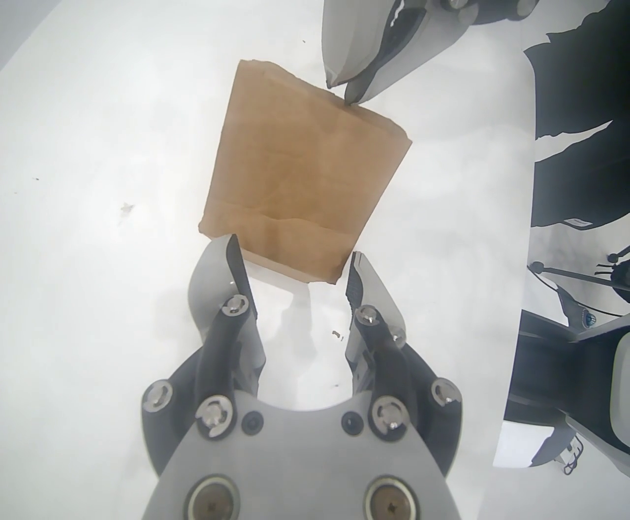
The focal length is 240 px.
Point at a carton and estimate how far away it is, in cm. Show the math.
Pixel: (299, 183)
Endpoints: (219, 141), (370, 214)
Span in the image = sqrt((370 - 219)^2 + (214 - 141)^2) = 168 px
True span ≈ 8.2 cm
Distance from the camera = focal length * true span / span in the image = 240 * 8.2 / 168 = 11.7 cm
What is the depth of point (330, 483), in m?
0.048
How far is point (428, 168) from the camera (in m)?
0.261
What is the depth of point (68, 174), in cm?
18.4
